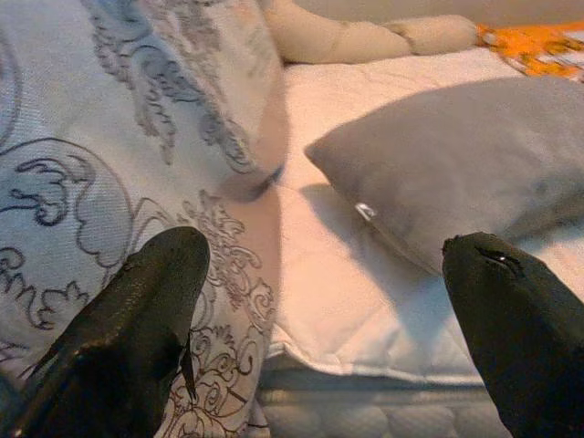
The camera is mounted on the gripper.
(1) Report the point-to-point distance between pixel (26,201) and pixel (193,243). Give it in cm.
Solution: Approximately 13.5 cm
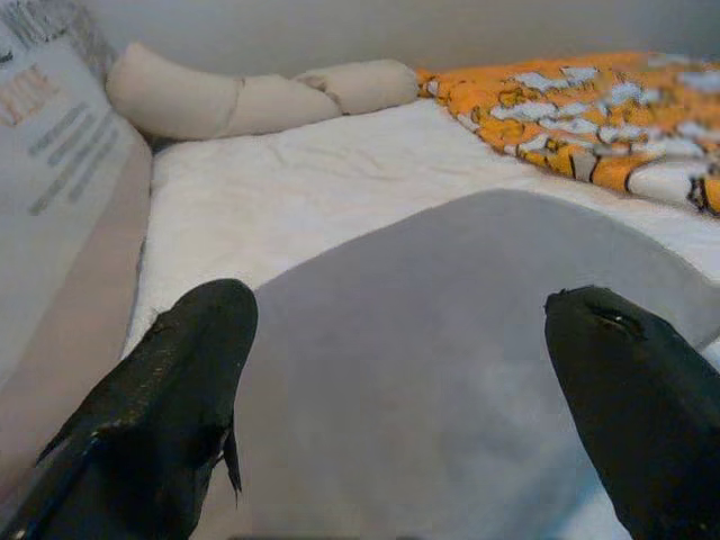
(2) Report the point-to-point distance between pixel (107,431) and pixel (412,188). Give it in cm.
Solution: Approximately 68.5 cm
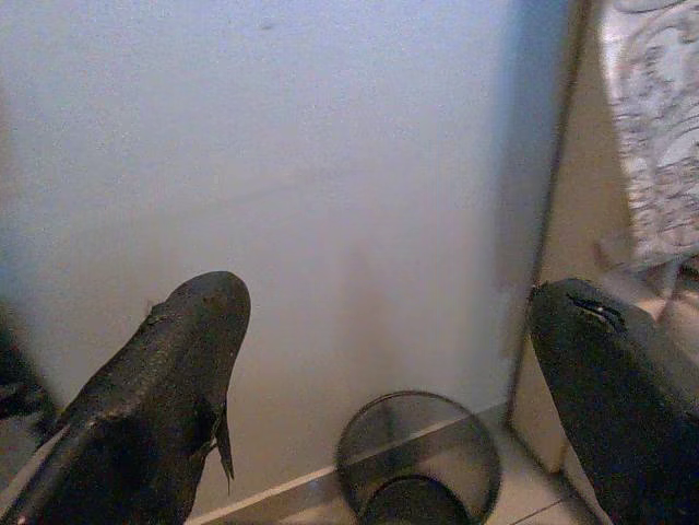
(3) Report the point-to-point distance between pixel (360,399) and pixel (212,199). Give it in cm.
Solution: Approximately 43.2 cm
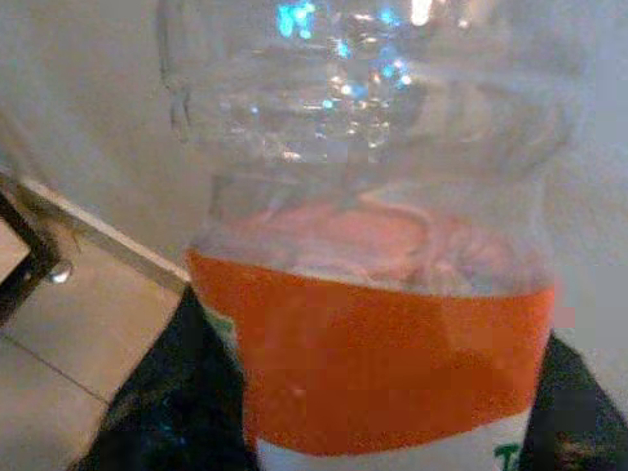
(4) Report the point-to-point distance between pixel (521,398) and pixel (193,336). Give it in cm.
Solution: Approximately 4.0 cm
